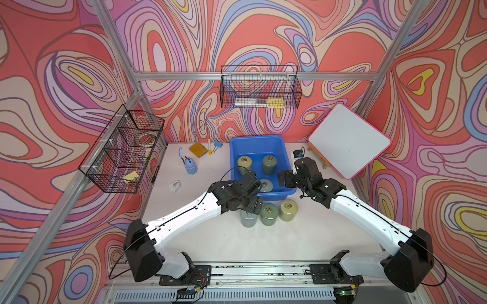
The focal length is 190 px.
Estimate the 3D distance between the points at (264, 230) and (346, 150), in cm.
60.0
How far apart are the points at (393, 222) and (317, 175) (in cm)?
22.2
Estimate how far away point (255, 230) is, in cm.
86.5
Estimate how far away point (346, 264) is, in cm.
62.8
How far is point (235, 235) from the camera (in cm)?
85.3
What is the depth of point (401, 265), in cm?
40.5
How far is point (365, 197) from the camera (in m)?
1.023
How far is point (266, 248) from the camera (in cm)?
81.4
